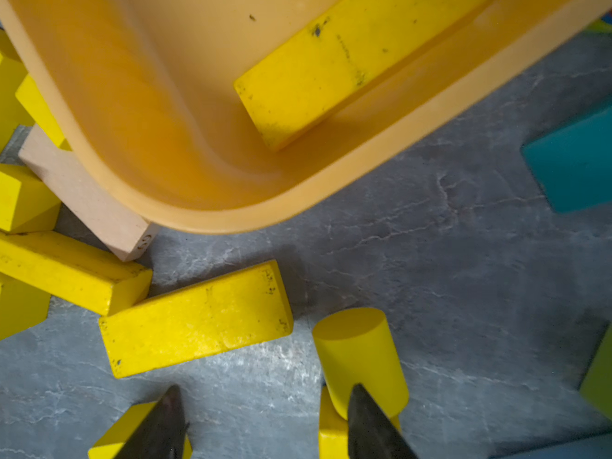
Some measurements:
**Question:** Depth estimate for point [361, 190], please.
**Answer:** about 14 cm

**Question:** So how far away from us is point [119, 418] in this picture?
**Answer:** about 14 cm

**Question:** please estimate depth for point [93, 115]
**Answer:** about 9 cm

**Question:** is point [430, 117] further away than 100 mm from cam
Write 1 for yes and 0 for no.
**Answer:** 0

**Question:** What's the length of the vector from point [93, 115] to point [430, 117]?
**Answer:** about 9 cm

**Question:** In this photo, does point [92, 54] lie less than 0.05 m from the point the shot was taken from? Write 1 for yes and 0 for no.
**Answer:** 0

